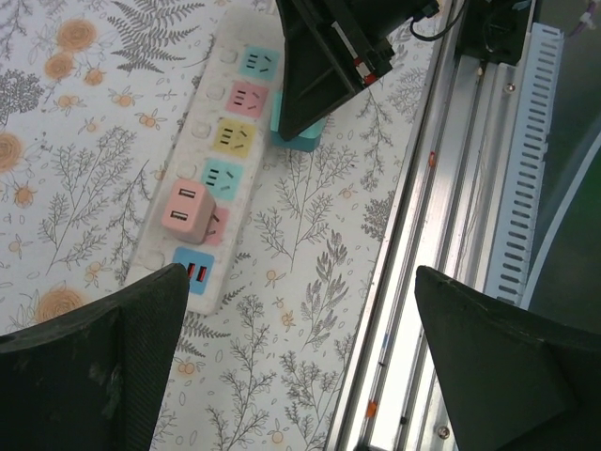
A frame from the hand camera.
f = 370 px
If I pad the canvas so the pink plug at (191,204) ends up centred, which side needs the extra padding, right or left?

Left

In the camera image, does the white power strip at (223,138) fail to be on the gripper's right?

Yes

